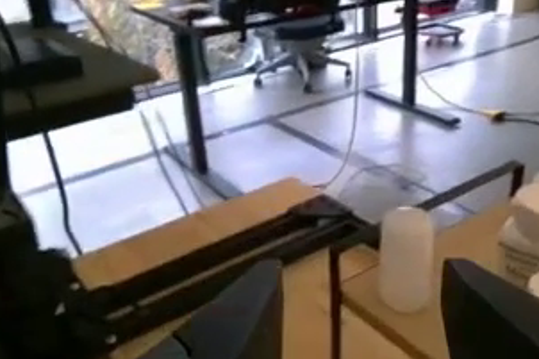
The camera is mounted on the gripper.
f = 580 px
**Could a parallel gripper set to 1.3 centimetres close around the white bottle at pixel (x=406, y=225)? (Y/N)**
N

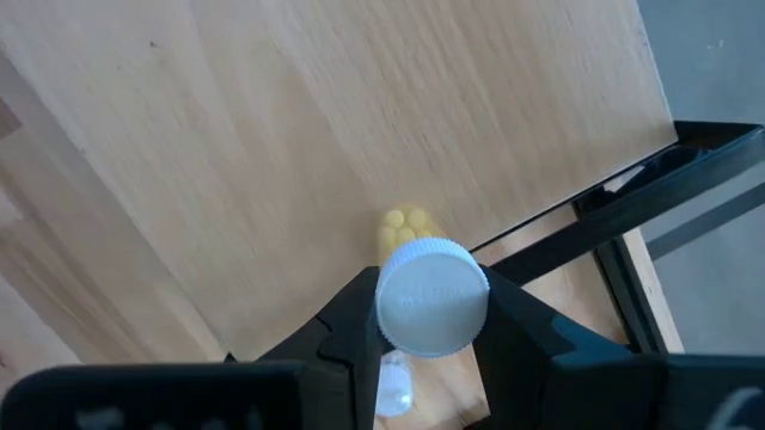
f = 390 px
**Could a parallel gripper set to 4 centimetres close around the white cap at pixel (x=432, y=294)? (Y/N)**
Y

